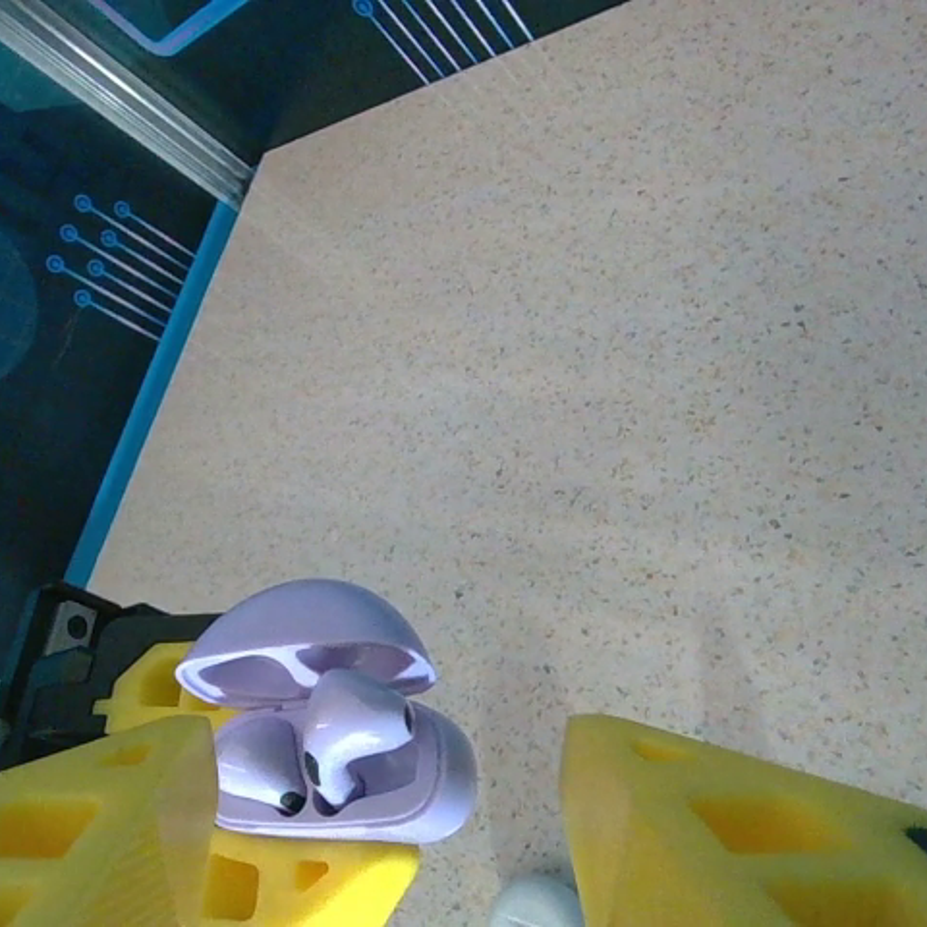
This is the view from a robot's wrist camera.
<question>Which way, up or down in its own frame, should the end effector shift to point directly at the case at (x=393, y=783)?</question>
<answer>down</answer>
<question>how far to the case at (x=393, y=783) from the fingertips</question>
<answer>2.8 cm</answer>
